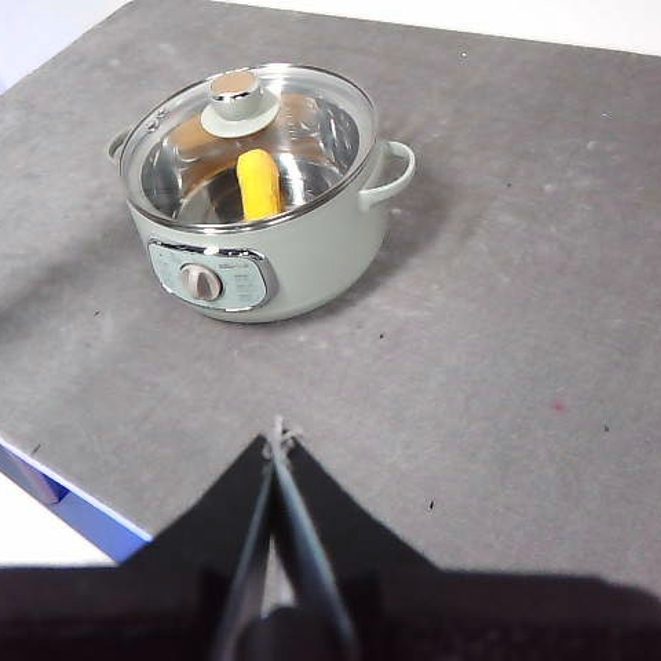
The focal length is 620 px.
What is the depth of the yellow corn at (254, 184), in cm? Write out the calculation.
Actual span ≈ 3.8 cm
Endpoints: (240, 187), (278, 181)
Span in the image = √((278 − 240)² + (187 − 181)²) = 38 px
Depth = focal length × actual span / span in the image = 620 × 3.8 / 38 = 62.0 cm
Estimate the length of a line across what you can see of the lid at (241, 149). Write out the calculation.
Actual span ≈ 23.0 cm
Endpoints: (122, 172), (375, 125)
Span in the image = √((375 − 122)² + (172 − 125)²) = 257 px
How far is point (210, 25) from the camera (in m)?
1.00
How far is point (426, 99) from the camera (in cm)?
77.2
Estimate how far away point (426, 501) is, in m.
0.47
